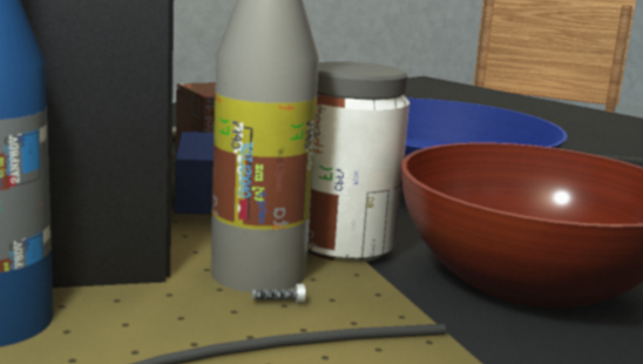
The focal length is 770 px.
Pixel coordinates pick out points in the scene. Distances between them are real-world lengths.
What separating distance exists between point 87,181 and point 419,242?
0.248 metres

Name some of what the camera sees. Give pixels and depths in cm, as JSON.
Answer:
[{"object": "jar", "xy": [357, 161], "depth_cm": 48.8}, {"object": "bolt", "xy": [282, 294], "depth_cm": 44.5}]

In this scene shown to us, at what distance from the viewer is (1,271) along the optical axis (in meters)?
0.369

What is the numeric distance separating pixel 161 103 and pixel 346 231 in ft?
0.487

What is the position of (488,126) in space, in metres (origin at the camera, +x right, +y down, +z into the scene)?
(0.183, -0.061, 0.852)

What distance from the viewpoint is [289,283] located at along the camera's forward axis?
46.6cm

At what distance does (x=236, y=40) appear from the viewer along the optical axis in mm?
426

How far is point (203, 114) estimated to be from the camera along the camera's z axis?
68.0cm

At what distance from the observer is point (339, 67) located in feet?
1.664

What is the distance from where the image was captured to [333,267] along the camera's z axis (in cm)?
50.5

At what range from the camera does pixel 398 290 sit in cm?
47.7

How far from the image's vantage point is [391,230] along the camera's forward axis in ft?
1.700

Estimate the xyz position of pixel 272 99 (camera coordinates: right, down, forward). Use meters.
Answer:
(-0.027, -0.046, 0.427)
